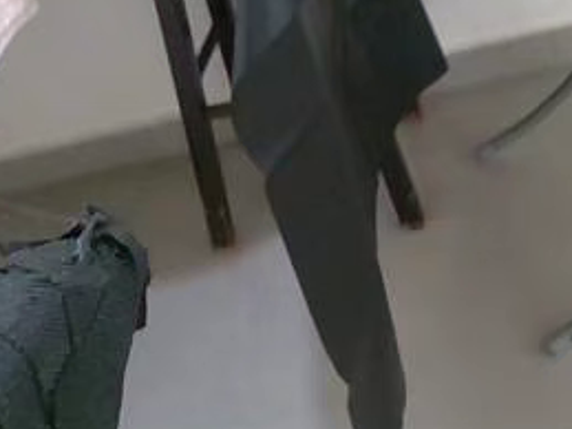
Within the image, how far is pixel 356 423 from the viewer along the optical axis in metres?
0.712

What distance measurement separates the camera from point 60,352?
0.080m

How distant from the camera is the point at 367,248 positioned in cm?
66.0

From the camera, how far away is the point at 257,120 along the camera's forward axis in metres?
0.515

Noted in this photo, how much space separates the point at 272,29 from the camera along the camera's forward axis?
493 millimetres

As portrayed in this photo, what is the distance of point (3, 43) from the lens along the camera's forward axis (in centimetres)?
89.9
